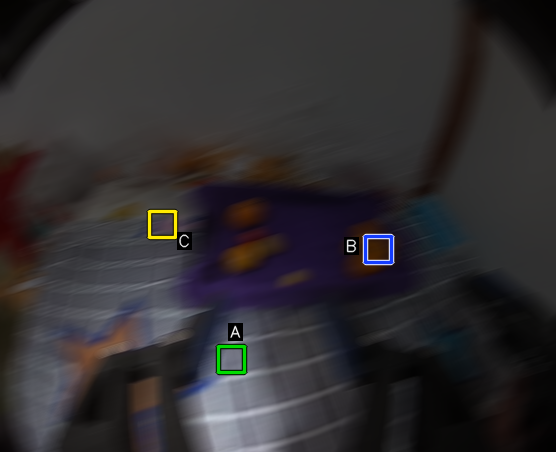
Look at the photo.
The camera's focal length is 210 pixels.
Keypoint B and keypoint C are 34 centimeters apart.
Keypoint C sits 29 centimeters from the camera.
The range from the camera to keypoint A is 18 centimeters.
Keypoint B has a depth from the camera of 32 centimeters.
